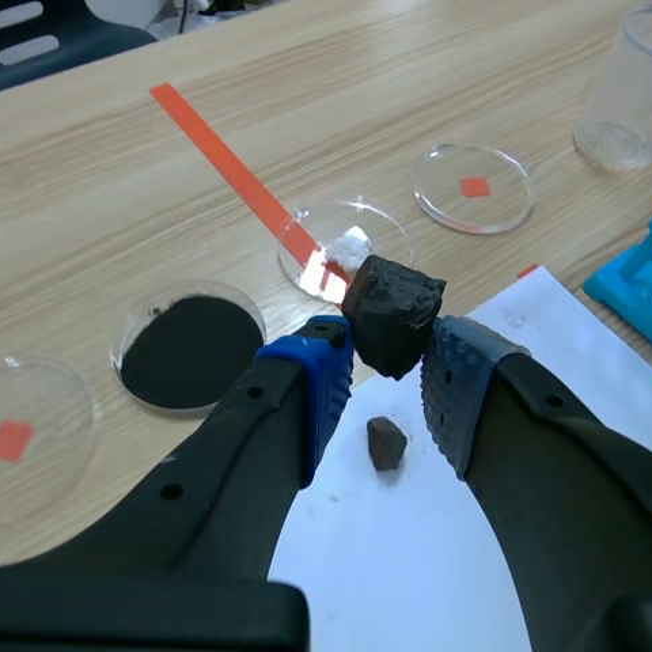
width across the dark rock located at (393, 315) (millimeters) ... 24
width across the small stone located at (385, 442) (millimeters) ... 19
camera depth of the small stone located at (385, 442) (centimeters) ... 26.6
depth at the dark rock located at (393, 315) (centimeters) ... 13.3
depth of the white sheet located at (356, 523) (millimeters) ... 261
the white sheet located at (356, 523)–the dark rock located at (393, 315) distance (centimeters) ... 16.1
